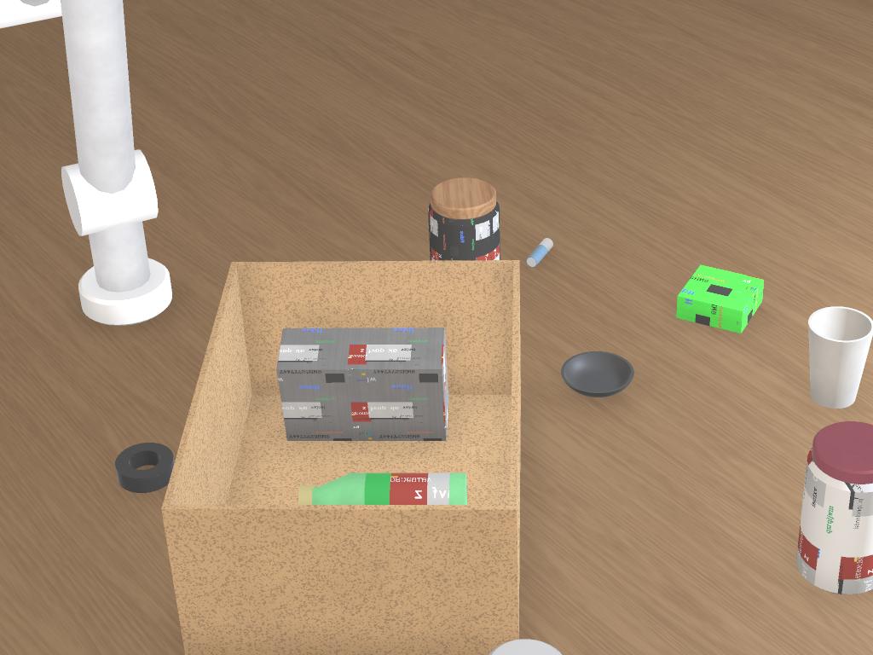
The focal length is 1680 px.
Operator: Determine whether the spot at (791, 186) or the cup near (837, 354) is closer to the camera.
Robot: The spot at (791, 186) and the cup near (837, 354) differ in depth, and the closer of them is the cup near (837, 354).
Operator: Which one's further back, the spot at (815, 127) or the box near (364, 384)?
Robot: Between the spot at (815, 127) and the box near (364, 384), the more distant from the lens is the spot at (815, 127).
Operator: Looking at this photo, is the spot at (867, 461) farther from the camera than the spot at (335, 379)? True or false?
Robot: False
